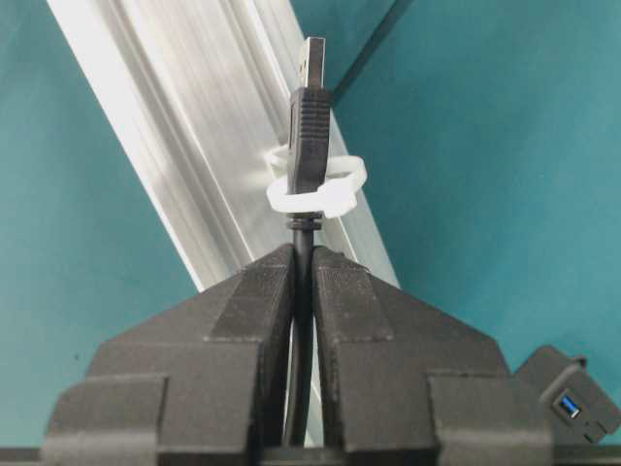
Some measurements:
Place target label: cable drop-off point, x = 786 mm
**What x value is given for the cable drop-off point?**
786 mm

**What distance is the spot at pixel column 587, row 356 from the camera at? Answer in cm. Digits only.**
28.4

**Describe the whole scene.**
A dark gripper reaches up from the bottom of the view, with a black cable between its fingers and the cable's metal-tipped connector pointing upward beside a white clip-like piece. Behind it, a silvery metal bar runs diagonally across a teal surface. A black device with a port showing blue inside sits in the lower right.

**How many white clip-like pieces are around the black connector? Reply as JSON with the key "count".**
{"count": 1}

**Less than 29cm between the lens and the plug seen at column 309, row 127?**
Yes

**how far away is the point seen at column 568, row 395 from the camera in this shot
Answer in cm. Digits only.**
26.0

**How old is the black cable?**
Can't tell from the photo.

